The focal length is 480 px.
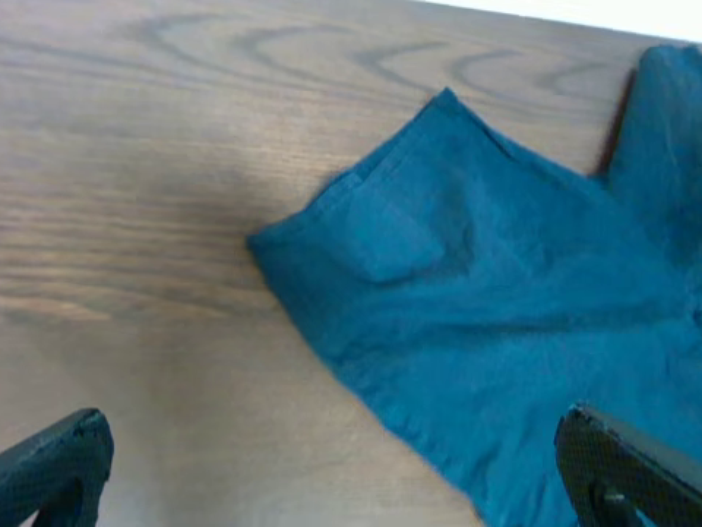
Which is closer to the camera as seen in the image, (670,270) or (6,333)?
(6,333)

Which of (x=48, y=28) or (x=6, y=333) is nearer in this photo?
(x=6, y=333)

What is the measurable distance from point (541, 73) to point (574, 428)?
19.81 inches

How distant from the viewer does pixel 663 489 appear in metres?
0.069

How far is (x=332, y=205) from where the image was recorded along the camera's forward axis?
1.201 feet

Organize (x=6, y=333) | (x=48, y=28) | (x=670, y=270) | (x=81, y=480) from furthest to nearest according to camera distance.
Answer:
(x=670, y=270), (x=48, y=28), (x=6, y=333), (x=81, y=480)

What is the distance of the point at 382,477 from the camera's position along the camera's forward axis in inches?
11.60

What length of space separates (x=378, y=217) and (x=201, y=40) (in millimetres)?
220

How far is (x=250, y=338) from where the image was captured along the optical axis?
30.9 centimetres

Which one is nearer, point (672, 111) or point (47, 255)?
point (47, 255)

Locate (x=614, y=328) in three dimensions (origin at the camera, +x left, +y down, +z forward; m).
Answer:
(-0.209, 0.051, 0.380)

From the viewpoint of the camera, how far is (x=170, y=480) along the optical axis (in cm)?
26.3

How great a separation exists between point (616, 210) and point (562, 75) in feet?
0.576

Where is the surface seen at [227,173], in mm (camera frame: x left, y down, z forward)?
(93, -68, 356)

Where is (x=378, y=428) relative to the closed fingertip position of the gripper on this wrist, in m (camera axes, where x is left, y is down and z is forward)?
(-0.021, 0.072, 0.212)

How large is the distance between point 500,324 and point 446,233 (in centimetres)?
8.1

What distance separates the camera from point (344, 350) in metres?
0.320

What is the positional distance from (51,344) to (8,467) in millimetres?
247

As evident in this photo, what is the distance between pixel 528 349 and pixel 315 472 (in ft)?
0.584

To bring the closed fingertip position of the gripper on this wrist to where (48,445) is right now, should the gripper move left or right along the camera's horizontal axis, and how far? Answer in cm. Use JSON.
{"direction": "left", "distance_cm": 4.4}

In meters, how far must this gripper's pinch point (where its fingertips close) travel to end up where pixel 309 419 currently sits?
0.214

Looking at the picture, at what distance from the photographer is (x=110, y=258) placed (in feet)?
1.004

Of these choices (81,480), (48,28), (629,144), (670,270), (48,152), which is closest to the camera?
(81,480)

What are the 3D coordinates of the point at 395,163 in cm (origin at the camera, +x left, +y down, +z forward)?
(-3.7, -8.4, 40.2)

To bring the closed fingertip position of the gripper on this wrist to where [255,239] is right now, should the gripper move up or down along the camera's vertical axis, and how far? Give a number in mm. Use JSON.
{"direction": "up", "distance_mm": 51}

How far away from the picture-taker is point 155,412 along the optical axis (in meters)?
0.276

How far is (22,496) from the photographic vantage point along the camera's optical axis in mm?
68
